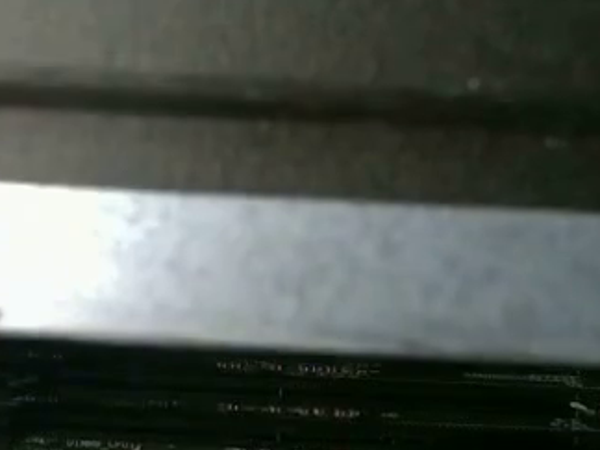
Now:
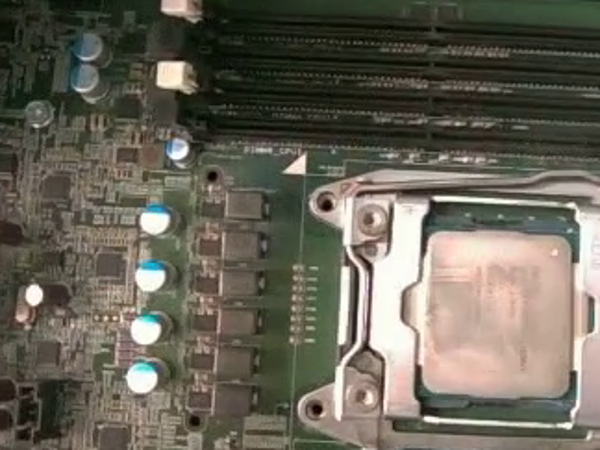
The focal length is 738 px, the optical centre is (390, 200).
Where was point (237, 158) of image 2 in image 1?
out of view
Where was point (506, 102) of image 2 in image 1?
[370, 394]
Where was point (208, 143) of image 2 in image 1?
[24, 434]
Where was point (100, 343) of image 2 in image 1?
out of view
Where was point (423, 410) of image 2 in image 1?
out of view
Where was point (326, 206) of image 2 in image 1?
out of view
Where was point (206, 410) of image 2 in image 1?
out of view
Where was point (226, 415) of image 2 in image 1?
out of view
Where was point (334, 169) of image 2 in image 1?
out of view
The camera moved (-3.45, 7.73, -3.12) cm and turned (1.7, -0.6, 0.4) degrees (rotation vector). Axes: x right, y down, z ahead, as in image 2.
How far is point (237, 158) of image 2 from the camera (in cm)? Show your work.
Match in image 1: out of view, so can't triangulate
Depth: about 20.4 cm
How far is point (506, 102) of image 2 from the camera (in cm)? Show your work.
Match in image 1: (370, 394)
Lens distortion: small
Without the rotation = (370, 394) rotated by (-1.7, 0.6, -0.4) degrees = (379, 418)
Parallax in y = 418 - 102 = 316 px
Pixels from centre = 418 - 200 = 218 px
Depth = (focal length * move down - pixels from centre * move ahead) / parallax = (738 * 7.73 - 218 * (-3.12)) / 316 = (5704.74 - (-680.16)) / 316 = 6384.9 / 316 = 20.2 cm
